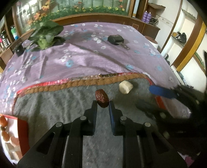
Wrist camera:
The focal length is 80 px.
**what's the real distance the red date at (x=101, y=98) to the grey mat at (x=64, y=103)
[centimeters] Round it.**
8 centimeters.

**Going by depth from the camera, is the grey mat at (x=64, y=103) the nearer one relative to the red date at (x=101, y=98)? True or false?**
False.

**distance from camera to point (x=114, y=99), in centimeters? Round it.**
15 centimeters.

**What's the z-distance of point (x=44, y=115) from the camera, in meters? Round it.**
0.12 meters.

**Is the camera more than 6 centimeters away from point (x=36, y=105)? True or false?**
True.

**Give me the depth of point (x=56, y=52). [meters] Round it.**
0.22 meters.

